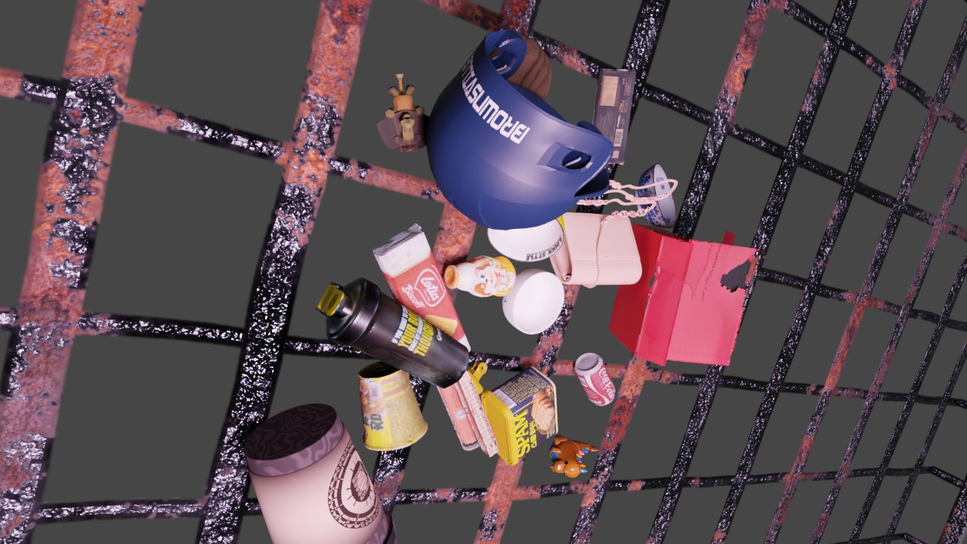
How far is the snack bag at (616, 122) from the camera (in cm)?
113.4
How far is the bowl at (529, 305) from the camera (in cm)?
112.8
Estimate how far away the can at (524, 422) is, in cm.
116.9
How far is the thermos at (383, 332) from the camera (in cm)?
96.3
